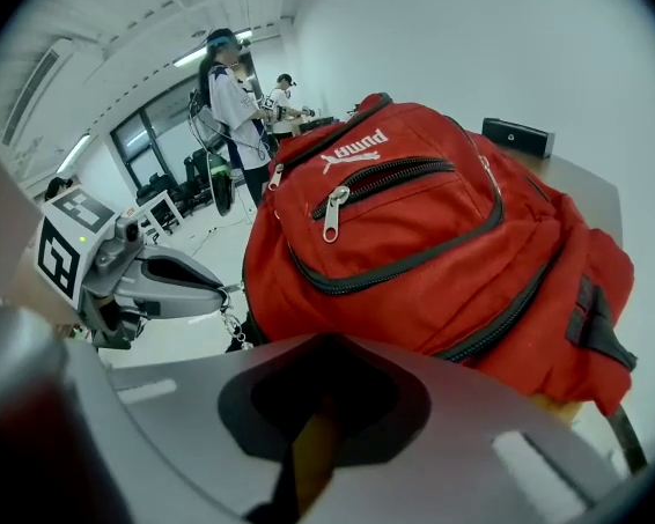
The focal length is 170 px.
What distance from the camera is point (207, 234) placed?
2252 millimetres

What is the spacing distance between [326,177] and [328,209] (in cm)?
3.7

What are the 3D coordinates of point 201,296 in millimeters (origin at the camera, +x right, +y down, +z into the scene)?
(-124, 35, 151)

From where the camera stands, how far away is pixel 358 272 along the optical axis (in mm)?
128

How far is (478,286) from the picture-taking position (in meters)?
0.098

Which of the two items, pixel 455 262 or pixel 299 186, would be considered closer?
pixel 455 262

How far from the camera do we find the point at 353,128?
0.605ft

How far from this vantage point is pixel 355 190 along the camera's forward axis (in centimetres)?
12.6

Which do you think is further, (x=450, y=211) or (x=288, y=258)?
(x=288, y=258)

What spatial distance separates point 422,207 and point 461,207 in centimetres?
3.8

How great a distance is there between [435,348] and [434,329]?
12 mm

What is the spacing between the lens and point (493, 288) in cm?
9.1

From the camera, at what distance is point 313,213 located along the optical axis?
0.483 feet

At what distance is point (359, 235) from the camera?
0.126m

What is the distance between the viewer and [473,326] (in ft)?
0.270

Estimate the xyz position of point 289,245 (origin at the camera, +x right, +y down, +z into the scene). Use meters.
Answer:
(-0.036, -0.015, 0.162)

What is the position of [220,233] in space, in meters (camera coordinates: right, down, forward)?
(-1.475, -0.386, 2.173)

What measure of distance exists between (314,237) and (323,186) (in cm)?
4.7

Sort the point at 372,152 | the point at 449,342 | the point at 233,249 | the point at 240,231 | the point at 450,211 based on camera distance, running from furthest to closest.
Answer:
the point at 240,231
the point at 233,249
the point at 372,152
the point at 450,211
the point at 449,342

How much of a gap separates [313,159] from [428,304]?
7.60 inches

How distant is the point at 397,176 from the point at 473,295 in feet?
0.327

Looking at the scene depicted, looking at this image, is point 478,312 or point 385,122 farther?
point 385,122

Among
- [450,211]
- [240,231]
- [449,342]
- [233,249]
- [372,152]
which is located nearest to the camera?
[449,342]
